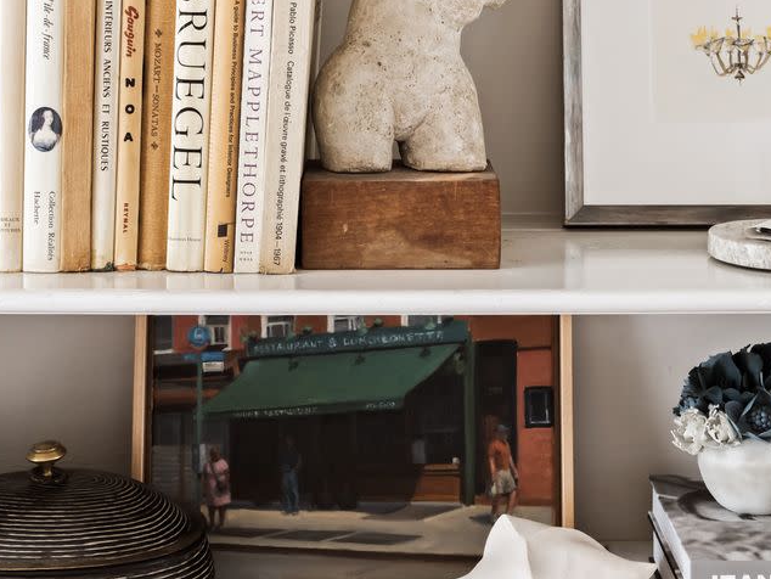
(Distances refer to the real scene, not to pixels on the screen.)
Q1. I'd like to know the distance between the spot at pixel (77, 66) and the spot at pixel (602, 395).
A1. Estimated: 70.3 cm.

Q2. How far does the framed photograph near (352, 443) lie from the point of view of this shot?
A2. Estimated at 237.0 cm.

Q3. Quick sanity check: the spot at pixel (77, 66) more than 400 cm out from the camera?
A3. nope

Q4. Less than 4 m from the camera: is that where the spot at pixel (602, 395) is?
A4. yep

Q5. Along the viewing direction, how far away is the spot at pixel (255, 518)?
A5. Looks like 235.2 cm.

